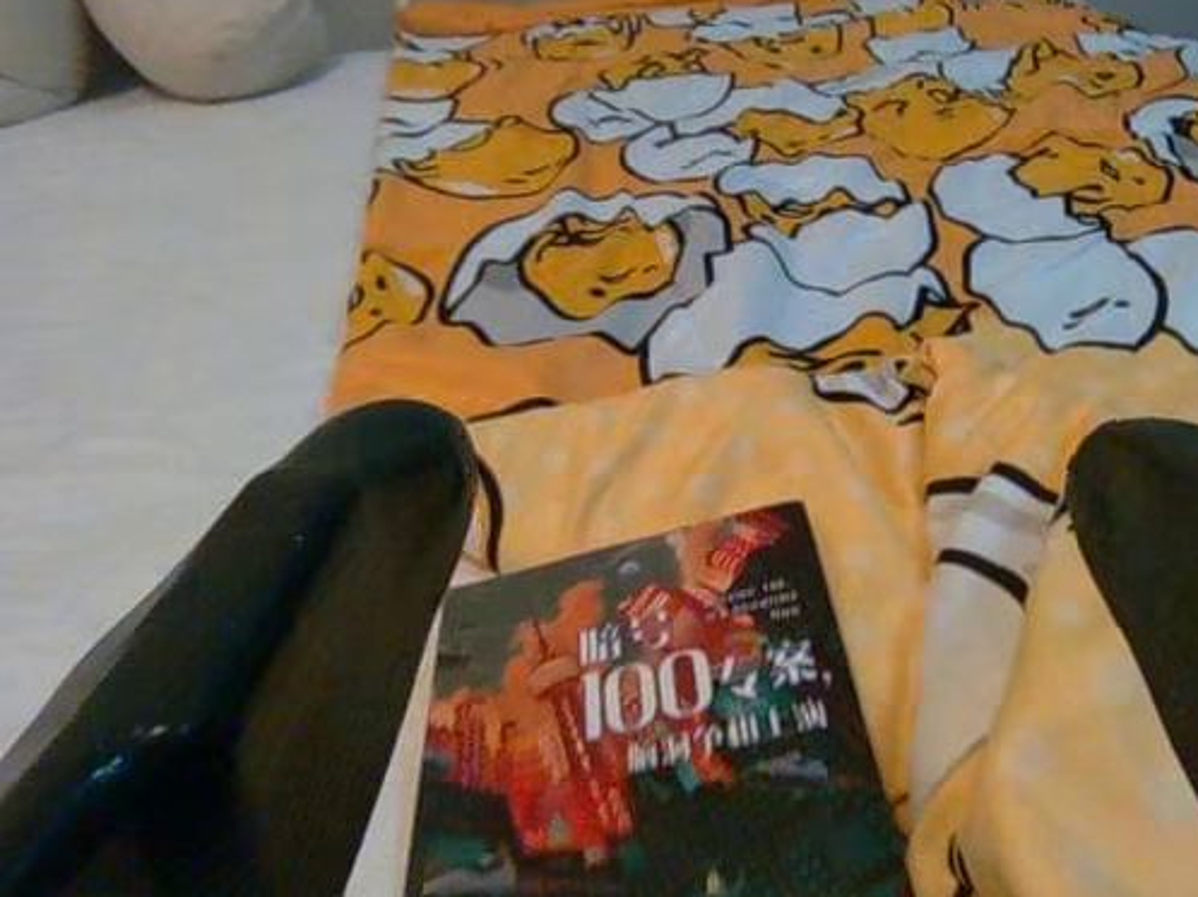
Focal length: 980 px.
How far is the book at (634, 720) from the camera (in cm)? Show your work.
Actual size ~ 14.2 cm
Endpoints: (429, 723), (862, 717)
Size in pixels = sqrt((862 - 429)**2 + (723 - 717)**2) = 433 px
Distance from the camera = focal length * actual size / size in pixels = 980 * 14.2 / 433 = 32.1 cm
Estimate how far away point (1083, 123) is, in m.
0.757
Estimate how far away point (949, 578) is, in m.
0.319
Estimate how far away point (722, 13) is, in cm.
108.9
